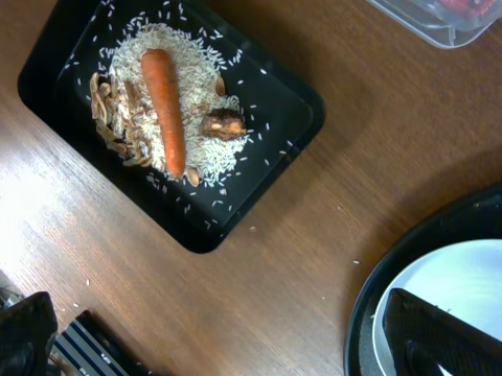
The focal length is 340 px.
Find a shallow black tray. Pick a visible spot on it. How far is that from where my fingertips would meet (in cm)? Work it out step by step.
Where the fingertips would meet: at (219, 309), depth ~ 9.5 cm
Shallow black tray: at (65, 61), depth ~ 37.2 cm
Forward = object depth - fingertip depth = 37.2 - 9.5 = 27.7 cm
Right of the fingertips ~ -17.3 cm
Down from the fingertips ~ -17.5 cm
Total distance = sqrt(forward**2 + right**2 + down**2) = sqrt(27.7**2 + (-17.3)**2 + (-17.5)**2) = 37.1 cm
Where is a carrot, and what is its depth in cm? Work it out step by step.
Pixel: (157, 66)
Edge pixels: (153, 49), (183, 171)
Span in pixels = sqrt((183 - 153)**2 + (171 - 49)**2) = 126 px
Real span ~ 11.9 cm
Distance from the camera = focal length * real span / span in pixels = 340 * 11.9 / 126 = 32.1 cm
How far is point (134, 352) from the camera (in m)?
0.42
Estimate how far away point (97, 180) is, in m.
0.39
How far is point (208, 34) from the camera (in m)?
0.33
